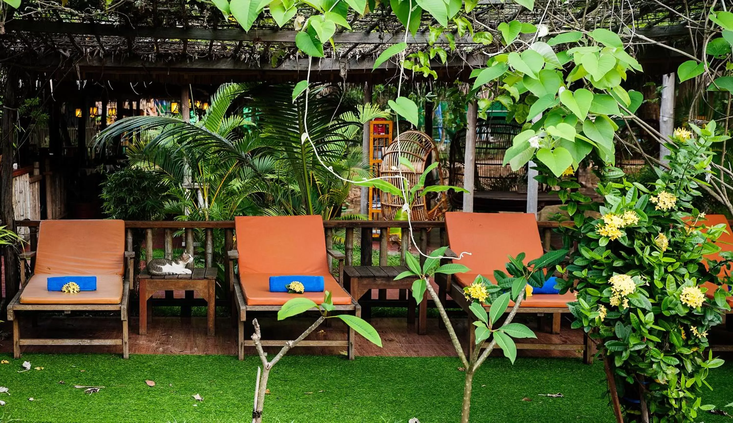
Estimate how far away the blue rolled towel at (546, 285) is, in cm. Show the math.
Endpoints: (532, 290), (559, 289)
True size ~ 19.8 cm
Size in pixels = sqrt((559 - 532)**2 + (290 - 289)**2) = 27 px
Focal length ~ 690 px
Distance = focal length * true size / size in pixels = 690 * 19.8 / 27 = 506.0 cm
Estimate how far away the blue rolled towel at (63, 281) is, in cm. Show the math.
Endpoints: (47, 283), (96, 283)
True size ~ 35.7 cm
Size in pixels = 96 - 47 = 49 px
Distance = focal length * true size / size in pixels = 690 * 35.7 / 49 = 502.7 cm
